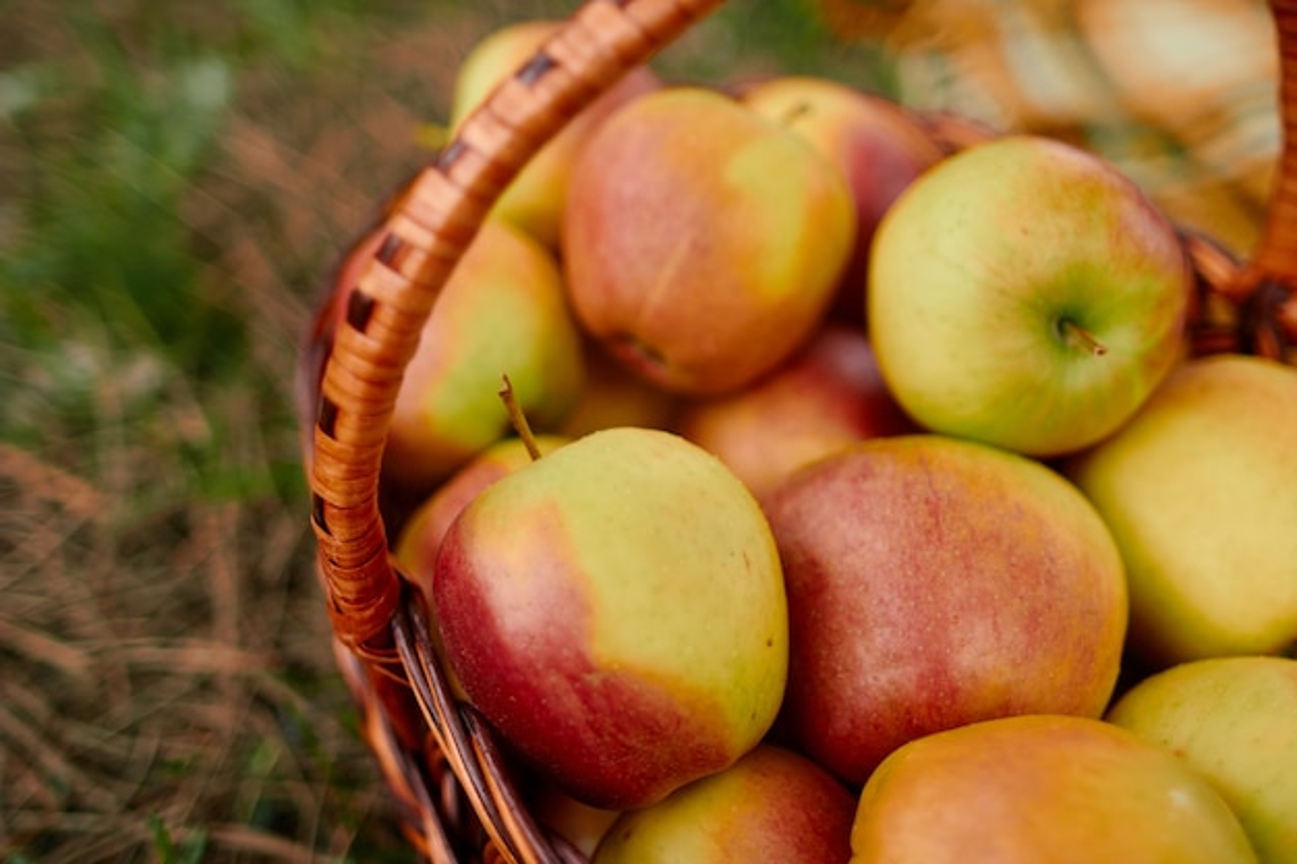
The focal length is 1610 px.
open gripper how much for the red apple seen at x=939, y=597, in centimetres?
7.0
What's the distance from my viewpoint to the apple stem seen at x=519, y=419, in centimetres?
34.1
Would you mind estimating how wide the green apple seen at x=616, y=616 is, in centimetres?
6.9
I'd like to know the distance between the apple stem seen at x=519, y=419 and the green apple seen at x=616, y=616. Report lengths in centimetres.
5.4
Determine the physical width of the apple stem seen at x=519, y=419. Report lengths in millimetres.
3
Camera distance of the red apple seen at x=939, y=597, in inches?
13.1
